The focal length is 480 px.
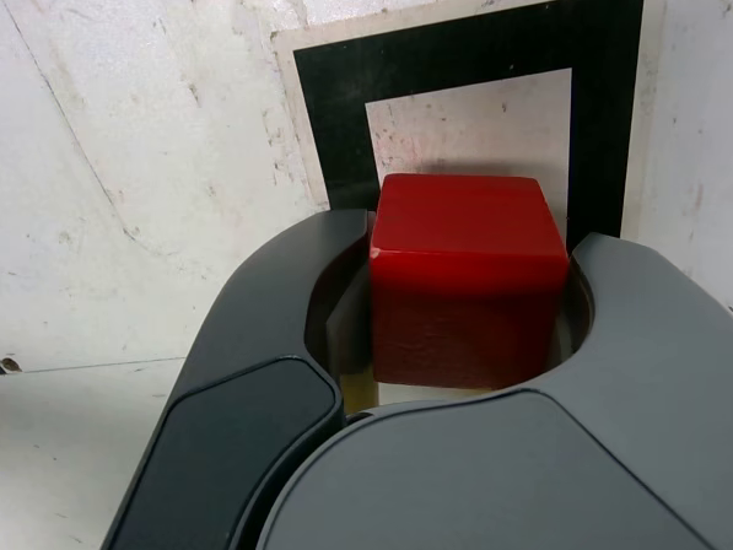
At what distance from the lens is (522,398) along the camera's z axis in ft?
0.211

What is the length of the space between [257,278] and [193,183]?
3.36 inches

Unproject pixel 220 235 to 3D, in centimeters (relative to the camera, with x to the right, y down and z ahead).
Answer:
(-5.3, -1.5, 17.4)

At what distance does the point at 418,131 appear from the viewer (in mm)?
147

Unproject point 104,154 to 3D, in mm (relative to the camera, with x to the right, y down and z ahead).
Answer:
(-88, -41, 159)

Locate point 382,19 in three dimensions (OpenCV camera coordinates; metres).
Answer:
(0.004, -0.071, 0.133)

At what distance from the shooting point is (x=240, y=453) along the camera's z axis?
0.063 m

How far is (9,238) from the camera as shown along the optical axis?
178 mm

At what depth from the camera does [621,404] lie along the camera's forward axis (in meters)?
0.063

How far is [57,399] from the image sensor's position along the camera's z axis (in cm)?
22.5

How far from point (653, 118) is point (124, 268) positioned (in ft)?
0.625

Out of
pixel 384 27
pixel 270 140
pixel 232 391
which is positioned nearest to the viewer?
pixel 232 391

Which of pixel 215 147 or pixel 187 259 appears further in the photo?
pixel 187 259

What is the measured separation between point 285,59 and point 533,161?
0.082m

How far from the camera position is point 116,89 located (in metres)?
0.148

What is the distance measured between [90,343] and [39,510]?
15.0 centimetres

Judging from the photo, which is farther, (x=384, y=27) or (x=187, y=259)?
(x=187, y=259)

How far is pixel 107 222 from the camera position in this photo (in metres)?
0.173

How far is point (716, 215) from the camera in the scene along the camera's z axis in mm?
163

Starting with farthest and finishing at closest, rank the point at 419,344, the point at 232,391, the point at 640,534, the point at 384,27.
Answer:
the point at 384,27 → the point at 419,344 → the point at 232,391 → the point at 640,534

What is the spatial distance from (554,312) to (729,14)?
105 mm

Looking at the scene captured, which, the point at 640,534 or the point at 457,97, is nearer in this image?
the point at 640,534

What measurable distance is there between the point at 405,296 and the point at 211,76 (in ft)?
0.315
